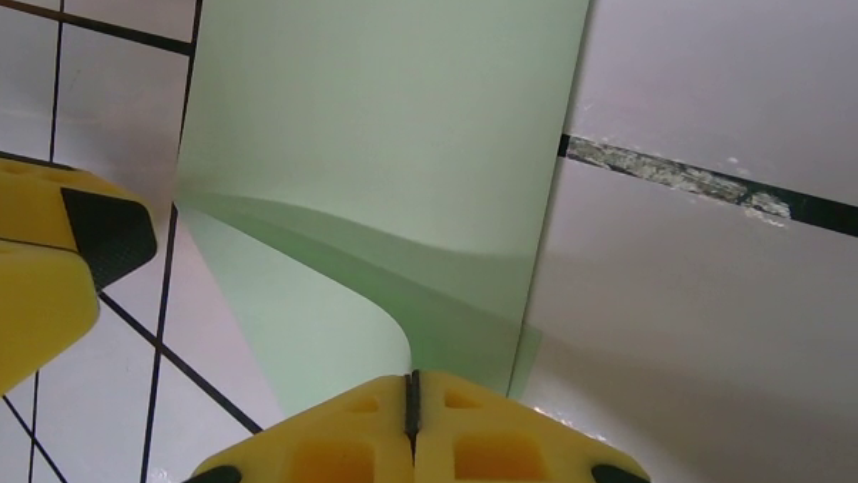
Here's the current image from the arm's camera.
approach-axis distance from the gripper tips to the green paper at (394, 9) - 60 millimeters
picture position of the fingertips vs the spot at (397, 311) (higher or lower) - lower
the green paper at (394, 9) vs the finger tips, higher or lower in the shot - higher
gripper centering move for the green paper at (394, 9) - 4 millimeters to the left and 55 millimeters up
